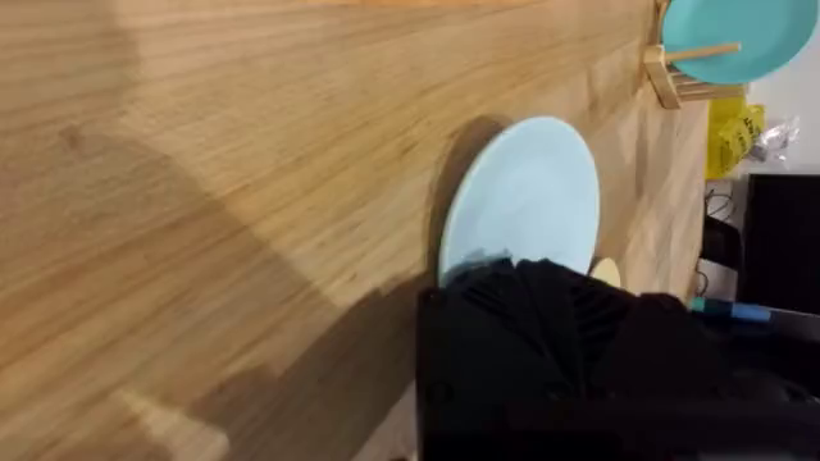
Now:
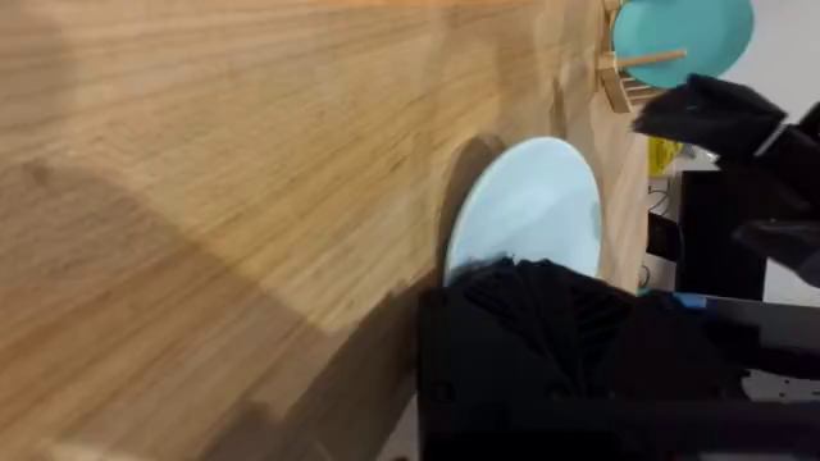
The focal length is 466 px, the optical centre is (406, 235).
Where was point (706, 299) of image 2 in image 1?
[770, 311]
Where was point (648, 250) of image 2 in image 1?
[704, 256]
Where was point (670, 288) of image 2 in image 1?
[730, 298]
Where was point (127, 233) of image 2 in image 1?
[145, 195]
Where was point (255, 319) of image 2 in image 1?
[259, 280]
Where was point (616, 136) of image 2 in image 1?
[666, 133]
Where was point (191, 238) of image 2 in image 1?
[202, 204]
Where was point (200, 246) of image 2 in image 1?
[210, 211]
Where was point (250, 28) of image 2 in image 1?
[262, 20]
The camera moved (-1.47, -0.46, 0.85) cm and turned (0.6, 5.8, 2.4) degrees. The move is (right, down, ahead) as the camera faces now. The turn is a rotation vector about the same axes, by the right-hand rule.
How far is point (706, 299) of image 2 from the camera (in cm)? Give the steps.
In image 1: (770, 311)
Lens distortion: small
Corrected for the turn = (770, 311) rotated by (-0.6, -5.8, -2.4) degrees = (703, 297)
Parallax in x = 703 − 706 = -3 px, too small to triangulate
Depth ≈ 218.2 cm
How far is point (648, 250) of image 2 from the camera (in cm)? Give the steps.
In image 1: (704, 256)
Lens distortion: small
Corrected for the turn = (704, 256) rotated by (-0.6, -5.8, -2.4) degrees = (642, 249)
Parallax in x = 642 − 648 = -6 px, too small to triangulate
Depth ≈ 150.2 cm
